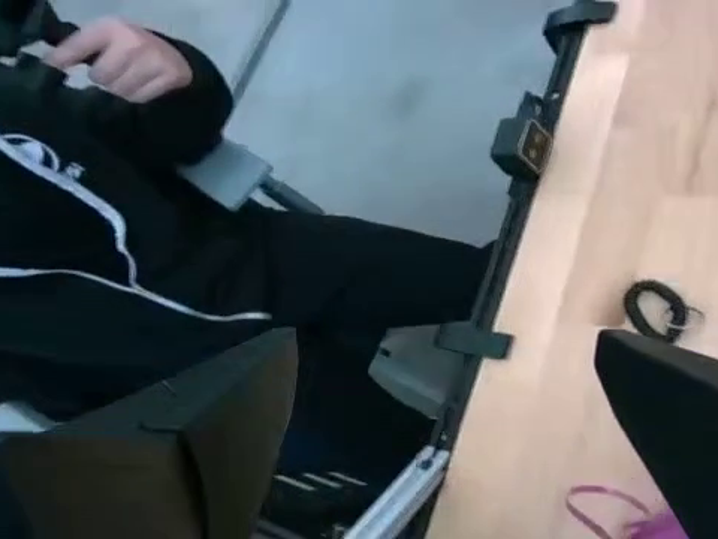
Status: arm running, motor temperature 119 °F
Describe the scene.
A person in dark clothing with white cords sits beside a light wooden tabletop with a dark rail along its edge. A black coiled band and something pink lie on the table. Dark gripper fingers show at the lower left and right, and the floor is grey.
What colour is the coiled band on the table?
The coiled band is black.
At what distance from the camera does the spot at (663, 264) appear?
35.0 centimetres
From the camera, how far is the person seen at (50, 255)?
44.5 centimetres
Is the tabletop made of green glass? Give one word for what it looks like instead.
Wood
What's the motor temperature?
119 °F
